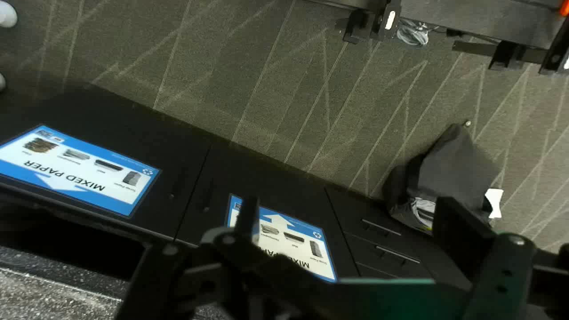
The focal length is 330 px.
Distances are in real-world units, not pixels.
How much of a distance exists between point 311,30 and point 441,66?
1.677 ft

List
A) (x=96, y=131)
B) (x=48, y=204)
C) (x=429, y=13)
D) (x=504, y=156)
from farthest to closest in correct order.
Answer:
(x=504, y=156), (x=96, y=131), (x=48, y=204), (x=429, y=13)

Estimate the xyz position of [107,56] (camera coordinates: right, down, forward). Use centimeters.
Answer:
(-61.7, -36.6, 112.9)

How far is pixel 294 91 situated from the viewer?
4.004 feet

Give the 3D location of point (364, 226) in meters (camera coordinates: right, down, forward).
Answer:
(0.262, 0.217, 1.092)

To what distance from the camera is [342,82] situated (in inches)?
48.07

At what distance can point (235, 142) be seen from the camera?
1.275 metres

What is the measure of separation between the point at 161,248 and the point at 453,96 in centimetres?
139.6

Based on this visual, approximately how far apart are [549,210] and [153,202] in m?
1.736

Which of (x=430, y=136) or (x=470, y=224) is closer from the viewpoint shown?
(x=470, y=224)

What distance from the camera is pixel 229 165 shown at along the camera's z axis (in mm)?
1041

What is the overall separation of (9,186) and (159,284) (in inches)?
25.89

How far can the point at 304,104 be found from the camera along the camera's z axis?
1.243 m

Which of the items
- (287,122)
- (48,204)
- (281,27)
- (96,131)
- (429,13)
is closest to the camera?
(429,13)

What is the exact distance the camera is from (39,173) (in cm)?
62.4

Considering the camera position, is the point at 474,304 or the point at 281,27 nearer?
the point at 474,304

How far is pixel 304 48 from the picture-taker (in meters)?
1.162

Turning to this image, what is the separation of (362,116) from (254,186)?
55.2 centimetres

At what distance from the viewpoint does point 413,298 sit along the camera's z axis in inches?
3.31

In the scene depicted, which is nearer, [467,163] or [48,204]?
[48,204]

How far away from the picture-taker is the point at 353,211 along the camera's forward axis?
117.0cm

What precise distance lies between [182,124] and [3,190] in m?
0.708

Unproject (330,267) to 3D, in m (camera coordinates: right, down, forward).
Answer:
(0.106, 0.254, 0.785)
